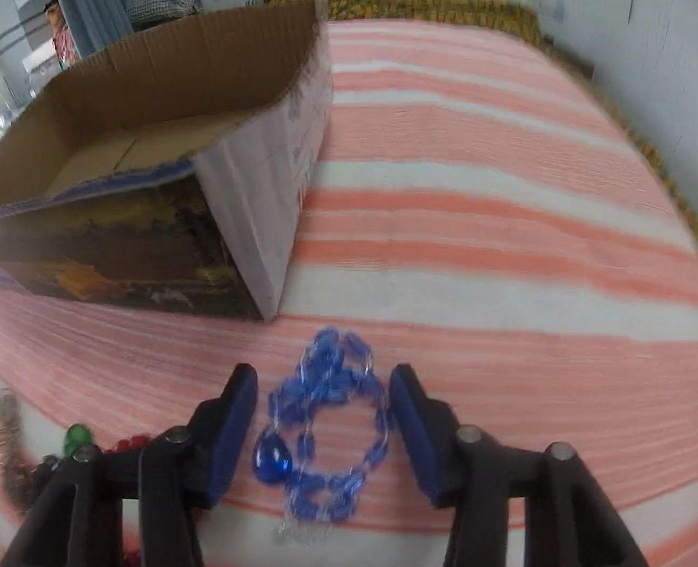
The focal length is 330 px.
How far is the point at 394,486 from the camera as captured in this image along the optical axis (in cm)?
10.1

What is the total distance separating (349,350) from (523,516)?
0.100 meters

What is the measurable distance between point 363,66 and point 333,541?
0.378 metres

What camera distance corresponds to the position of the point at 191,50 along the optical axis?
0.587 feet

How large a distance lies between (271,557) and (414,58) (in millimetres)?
434

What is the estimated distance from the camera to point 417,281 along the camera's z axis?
14.6cm

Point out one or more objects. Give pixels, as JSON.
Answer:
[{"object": "blue faceted-bead necklace", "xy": [328, 428]}, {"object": "open-topped printed cardboard box", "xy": [248, 214]}]

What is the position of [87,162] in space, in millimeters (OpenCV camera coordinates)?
(-242, -116, 221)

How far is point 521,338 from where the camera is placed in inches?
5.08

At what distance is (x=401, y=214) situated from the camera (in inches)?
6.63

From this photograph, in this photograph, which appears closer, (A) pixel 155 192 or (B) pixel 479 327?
(A) pixel 155 192

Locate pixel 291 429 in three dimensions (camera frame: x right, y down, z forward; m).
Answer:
(-0.021, 0.054, 0.113)

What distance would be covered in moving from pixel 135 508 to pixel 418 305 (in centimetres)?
15.2

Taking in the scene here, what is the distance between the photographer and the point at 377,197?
0.576 ft

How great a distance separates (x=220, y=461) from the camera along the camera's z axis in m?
0.071

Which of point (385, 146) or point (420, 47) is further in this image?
point (420, 47)

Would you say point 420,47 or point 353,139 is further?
point 420,47

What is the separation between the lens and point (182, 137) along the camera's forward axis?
0.218 m
